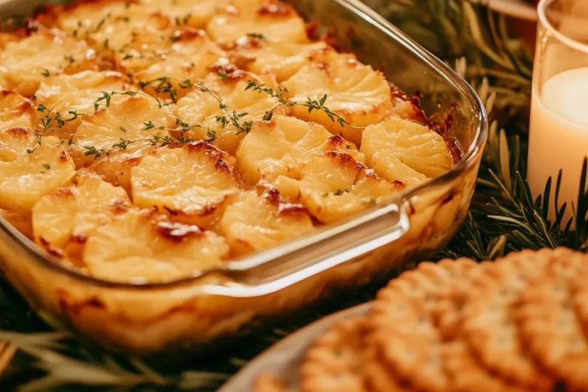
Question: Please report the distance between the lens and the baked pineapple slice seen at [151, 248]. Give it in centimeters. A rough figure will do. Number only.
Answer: 56

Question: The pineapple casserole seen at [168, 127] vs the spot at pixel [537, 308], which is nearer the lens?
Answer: spot at pixel [537, 308]

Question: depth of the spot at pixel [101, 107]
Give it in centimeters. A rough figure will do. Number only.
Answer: 65

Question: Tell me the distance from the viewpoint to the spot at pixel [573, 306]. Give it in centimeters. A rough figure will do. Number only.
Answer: 51

